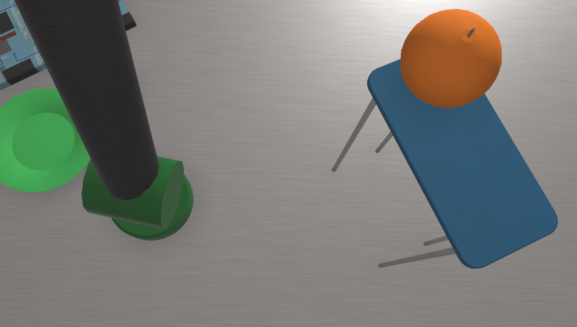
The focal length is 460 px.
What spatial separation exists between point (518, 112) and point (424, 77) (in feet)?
1.584

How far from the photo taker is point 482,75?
366mm

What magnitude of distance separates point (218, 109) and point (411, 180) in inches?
13.05

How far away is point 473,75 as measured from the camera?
364 mm

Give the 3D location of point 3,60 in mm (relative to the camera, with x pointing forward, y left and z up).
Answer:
(730, 456, 164)

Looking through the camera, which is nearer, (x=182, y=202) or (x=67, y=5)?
(x=67, y=5)

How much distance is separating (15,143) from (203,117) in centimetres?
29.1

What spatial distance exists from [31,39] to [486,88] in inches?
27.53

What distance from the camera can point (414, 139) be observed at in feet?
1.372

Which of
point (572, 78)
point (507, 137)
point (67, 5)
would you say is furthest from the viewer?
point (572, 78)

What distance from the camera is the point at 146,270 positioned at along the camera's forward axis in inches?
26.45

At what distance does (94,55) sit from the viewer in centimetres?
35.8

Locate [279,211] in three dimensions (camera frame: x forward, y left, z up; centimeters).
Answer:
(70.5, 1.3, -7.4)

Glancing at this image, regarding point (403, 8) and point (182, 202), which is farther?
point (403, 8)

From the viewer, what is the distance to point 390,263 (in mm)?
627

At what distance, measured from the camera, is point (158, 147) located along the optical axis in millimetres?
722

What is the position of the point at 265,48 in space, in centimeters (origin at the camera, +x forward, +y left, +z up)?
(77.8, 3.9, 19.5)

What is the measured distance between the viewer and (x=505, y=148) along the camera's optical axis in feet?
1.380

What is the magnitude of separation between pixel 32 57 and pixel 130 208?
0.359 meters

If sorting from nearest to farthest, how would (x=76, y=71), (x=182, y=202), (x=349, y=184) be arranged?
(x=76, y=71) < (x=182, y=202) < (x=349, y=184)

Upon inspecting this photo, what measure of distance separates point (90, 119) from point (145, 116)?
68 mm

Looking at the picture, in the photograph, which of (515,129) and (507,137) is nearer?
(507,137)

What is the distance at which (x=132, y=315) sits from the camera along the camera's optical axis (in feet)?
2.146
